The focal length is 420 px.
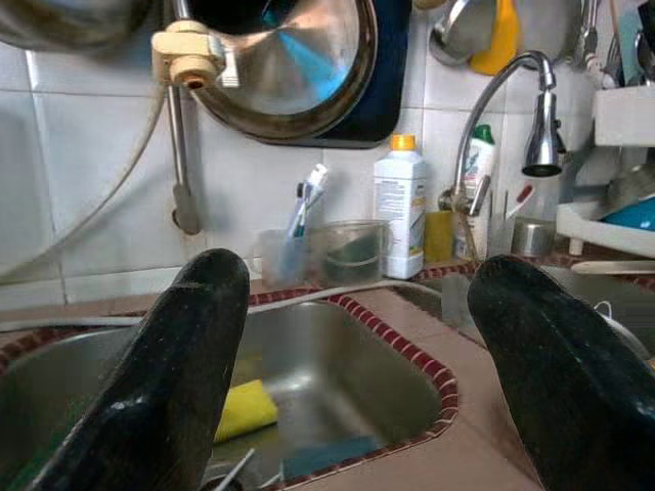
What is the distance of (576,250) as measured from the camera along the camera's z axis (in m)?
0.775

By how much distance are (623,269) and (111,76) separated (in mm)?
809

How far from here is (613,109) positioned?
675 mm

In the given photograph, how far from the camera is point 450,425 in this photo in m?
0.314

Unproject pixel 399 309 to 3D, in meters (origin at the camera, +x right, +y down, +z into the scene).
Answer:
(0.088, 0.083, 0.532)

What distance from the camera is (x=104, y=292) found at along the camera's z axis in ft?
1.795

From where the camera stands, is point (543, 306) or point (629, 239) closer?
point (543, 306)

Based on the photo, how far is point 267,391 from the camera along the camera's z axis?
573mm

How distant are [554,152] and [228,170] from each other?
0.436 meters

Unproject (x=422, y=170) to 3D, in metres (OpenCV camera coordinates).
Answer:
(0.137, -0.113, 0.620)

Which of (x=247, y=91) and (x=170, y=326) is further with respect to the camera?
(x=247, y=91)

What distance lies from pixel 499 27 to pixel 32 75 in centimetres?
67.9

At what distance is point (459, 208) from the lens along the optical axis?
0.719m

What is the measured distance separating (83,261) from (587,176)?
896mm

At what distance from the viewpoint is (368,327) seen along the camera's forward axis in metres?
0.496

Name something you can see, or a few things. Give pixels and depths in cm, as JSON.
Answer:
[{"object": "sponge", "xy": [245, 409], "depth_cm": 52.5}]

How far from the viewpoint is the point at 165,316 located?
0.226 ft

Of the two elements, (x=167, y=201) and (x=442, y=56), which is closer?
(x=167, y=201)
